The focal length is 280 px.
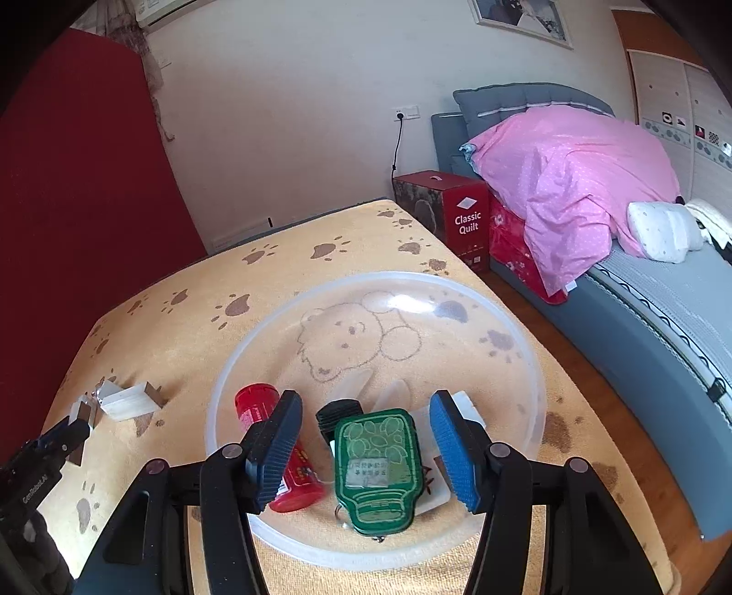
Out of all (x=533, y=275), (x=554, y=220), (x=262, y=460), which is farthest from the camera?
(x=533, y=275)

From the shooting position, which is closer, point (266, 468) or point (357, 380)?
point (266, 468)

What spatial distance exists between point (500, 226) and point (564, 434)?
1304mm

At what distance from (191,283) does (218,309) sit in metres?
0.158

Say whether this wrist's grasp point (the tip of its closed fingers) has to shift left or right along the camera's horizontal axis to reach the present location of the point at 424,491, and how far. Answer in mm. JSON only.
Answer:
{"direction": "right", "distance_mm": 28}

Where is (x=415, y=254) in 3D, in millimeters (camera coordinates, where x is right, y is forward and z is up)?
(58, 334, 83)

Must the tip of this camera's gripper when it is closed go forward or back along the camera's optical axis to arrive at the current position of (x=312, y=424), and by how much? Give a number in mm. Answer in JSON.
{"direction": "forward", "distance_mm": 61}

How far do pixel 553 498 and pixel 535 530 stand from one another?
8.6cm

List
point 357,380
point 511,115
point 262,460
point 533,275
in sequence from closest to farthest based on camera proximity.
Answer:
point 262,460 → point 357,380 → point 533,275 → point 511,115

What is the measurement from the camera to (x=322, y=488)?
0.137 metres

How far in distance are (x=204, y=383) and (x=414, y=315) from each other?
212mm

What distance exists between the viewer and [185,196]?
128.7 cm

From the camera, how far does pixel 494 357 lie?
0.200 m

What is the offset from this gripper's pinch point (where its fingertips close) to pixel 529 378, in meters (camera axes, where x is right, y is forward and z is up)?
(0.095, 0.018, 0.004)

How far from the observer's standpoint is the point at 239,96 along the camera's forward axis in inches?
41.48

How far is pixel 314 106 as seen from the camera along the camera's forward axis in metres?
1.204

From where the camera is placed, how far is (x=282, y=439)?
0.290 feet

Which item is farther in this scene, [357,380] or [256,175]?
[256,175]

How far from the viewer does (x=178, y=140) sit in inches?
42.43

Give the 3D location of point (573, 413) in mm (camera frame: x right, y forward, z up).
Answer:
(141, 148, -62)

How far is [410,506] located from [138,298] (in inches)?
25.25

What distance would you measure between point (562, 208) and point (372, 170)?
3.575ft

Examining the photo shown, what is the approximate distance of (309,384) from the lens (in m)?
0.218

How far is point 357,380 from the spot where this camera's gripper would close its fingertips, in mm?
84

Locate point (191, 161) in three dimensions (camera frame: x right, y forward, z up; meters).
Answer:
(-1.002, 1.183, 0.923)

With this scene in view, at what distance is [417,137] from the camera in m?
1.423

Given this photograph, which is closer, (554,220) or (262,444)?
(262,444)
